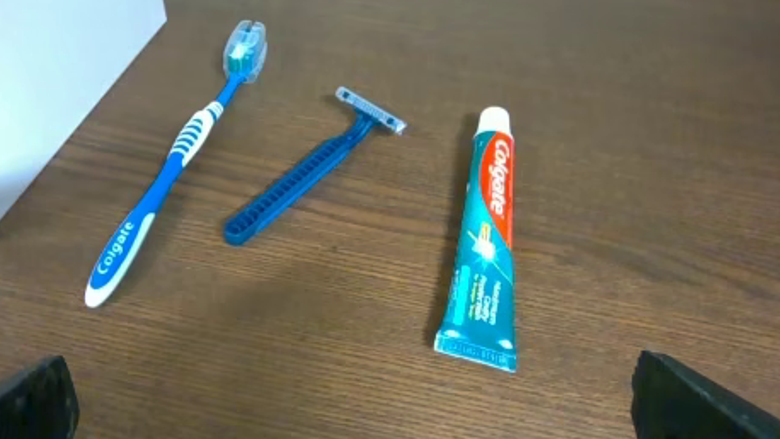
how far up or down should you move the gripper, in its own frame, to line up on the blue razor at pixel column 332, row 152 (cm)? down 3.7 centimetres
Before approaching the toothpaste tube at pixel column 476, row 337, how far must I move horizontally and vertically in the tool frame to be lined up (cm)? right 5.6 centimetres, then down 8.3 centimetres
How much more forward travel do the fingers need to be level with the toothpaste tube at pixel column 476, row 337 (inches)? about 4.4 inches
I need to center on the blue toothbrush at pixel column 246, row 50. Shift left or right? left
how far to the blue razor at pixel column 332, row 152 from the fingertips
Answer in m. about 0.210 metres
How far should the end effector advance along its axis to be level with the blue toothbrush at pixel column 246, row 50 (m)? about 0.259 metres
